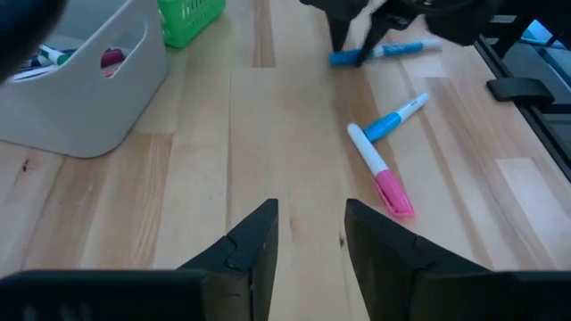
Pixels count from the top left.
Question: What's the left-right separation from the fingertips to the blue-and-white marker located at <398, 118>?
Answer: Right: 3.3 inches.

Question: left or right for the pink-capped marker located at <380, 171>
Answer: Right.

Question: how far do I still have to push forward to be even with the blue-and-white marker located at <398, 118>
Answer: About 5.8 inches.

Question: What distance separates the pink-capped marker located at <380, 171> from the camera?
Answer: About 8.4 inches.

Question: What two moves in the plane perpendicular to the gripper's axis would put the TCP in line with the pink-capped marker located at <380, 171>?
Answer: Right: 2.3 inches, then down: 0.9 inches.

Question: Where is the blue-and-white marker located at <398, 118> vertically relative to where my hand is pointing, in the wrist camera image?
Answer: Up: 0.3 inches.

